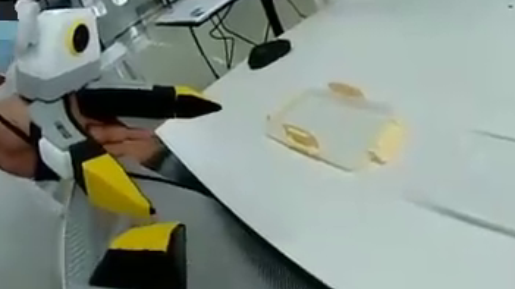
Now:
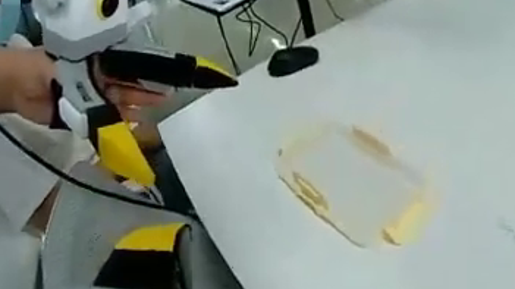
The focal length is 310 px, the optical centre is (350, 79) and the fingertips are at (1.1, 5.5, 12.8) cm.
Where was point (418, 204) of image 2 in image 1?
[395, 129]
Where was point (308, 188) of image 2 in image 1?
[300, 133]
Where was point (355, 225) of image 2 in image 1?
[344, 155]
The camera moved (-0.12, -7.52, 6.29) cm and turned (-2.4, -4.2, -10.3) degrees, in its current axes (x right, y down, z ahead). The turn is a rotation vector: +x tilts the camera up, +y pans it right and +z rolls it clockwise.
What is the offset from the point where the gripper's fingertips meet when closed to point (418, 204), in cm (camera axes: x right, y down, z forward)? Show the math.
Match in image 1: (395, 129)
Lens distortion: too large to triangulate
Estimated depth ≈ 30.1 cm
Right of the camera ≈ 7.1 cm
Down from the camera ≈ 13.1 cm
Offset = (right, down, depth) − fingertips = (7.1, 13.1, 30.1) − (1.1, 5.5, 12.8) = (6.0, 7.6, 17.3) cm
Would the fingertips close on that exact spot? no
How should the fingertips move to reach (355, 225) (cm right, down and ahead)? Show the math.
Match in image 1: (344, 155)
Lens distortion: too large to triangulate
Estimated depth ≈ 29.0 cm
Right of the camera ≈ 0.5 cm
Down from the camera ≈ 14.8 cm
Offset = (right, down, depth) − fingertips = (0.5, 14.8, 29.0) − (1.1, 5.5, 12.8) = (-0.6, 9.3, 16.2) cm
Would the fingertips close on that exact spot? no
